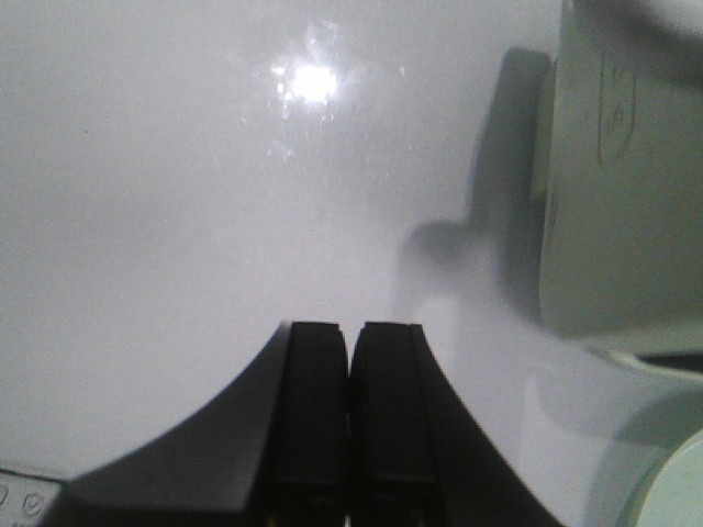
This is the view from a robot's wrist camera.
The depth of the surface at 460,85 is 37.1 cm.
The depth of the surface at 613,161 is 21.8 cm.
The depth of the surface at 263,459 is 7.1 cm.
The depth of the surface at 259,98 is 34.7 cm.
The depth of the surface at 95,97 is 33.2 cm.
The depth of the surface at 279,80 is 35.2 cm.
